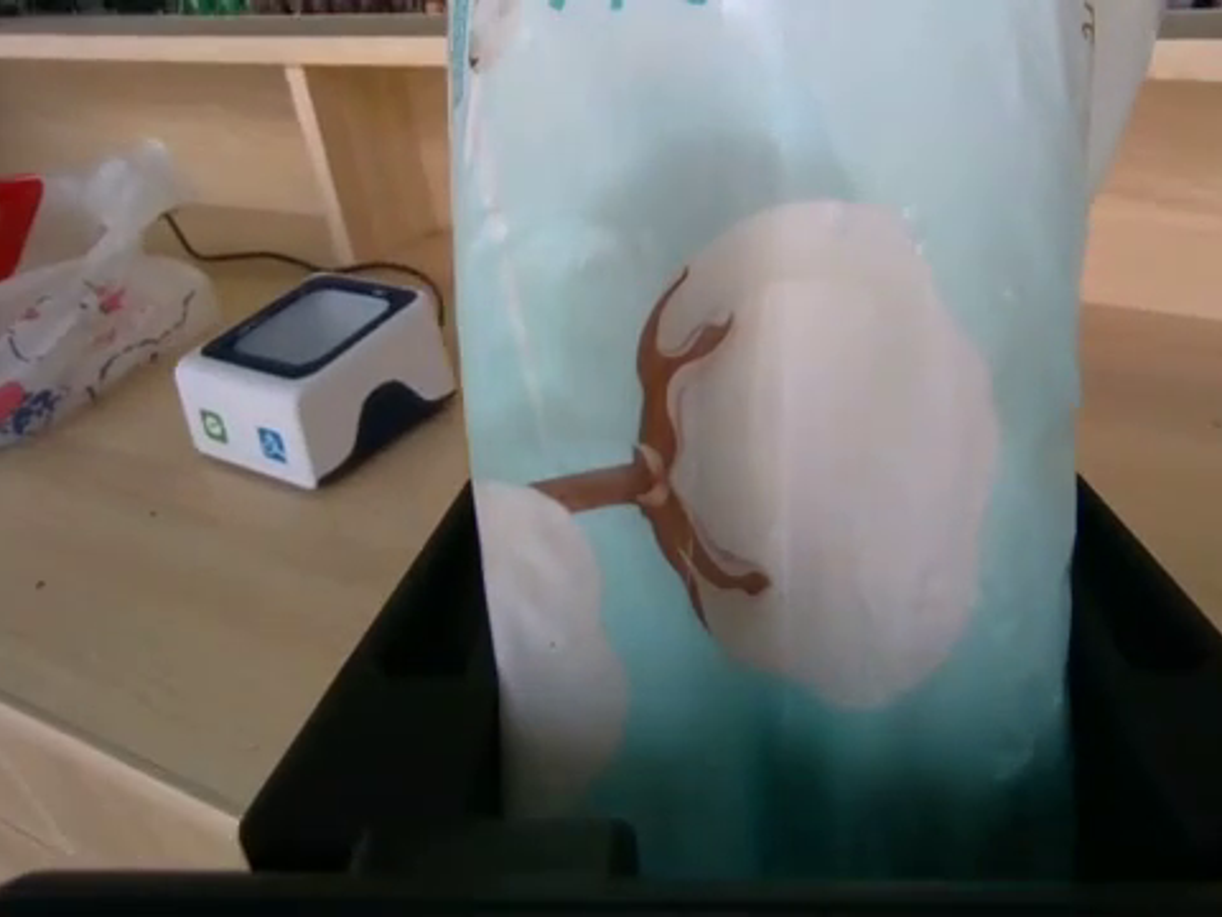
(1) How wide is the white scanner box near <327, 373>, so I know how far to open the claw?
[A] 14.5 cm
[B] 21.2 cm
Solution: A
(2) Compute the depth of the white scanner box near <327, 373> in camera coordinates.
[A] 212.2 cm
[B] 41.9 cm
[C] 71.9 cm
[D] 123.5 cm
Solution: B
